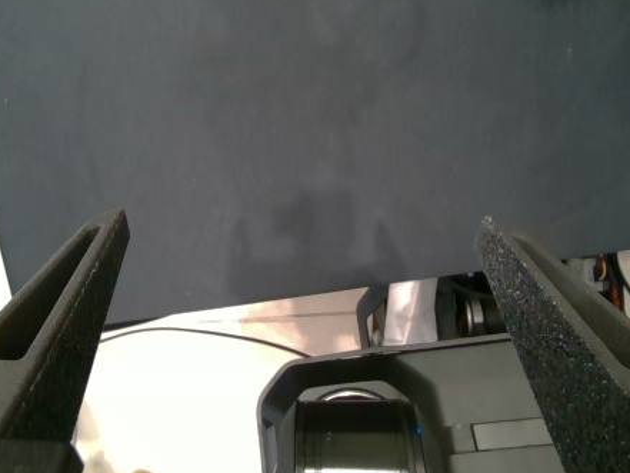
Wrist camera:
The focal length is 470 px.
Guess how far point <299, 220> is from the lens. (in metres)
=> approximately 0.346m
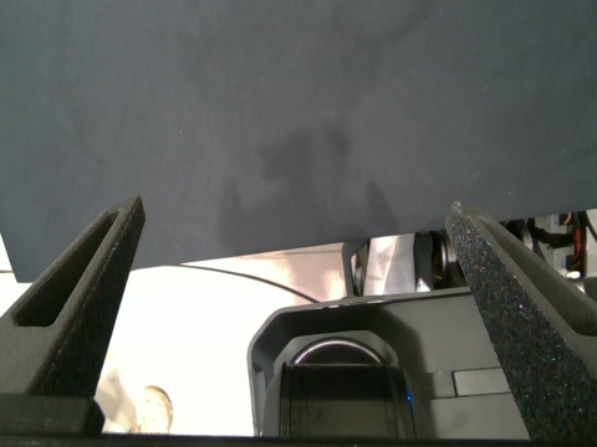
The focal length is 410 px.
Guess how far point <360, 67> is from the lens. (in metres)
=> approximately 0.278m
